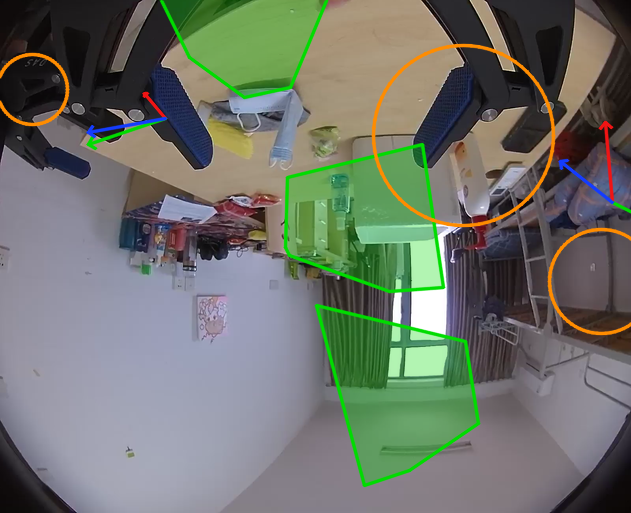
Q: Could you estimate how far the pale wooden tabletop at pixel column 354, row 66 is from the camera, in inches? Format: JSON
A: {"result_in": 9.3}
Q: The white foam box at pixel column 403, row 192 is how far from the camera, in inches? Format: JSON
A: {"result_in": 14.0}
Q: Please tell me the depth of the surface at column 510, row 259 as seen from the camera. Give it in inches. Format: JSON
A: {"result_in": 114.1}
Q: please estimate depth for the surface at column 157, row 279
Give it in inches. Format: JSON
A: {"result_in": 44.1}
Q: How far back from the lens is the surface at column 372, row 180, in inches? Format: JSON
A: {"result_in": 14.6}
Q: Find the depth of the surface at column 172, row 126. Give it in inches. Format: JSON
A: {"result_in": 2.8}
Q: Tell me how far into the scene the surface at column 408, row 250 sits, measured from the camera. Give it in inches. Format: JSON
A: {"result_in": 146.1}
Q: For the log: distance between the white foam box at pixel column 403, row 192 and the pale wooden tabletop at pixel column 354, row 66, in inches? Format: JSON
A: {"result_in": 8.0}
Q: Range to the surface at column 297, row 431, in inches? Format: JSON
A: {"result_in": 100.8}
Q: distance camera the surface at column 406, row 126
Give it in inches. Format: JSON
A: {"result_in": 13.8}
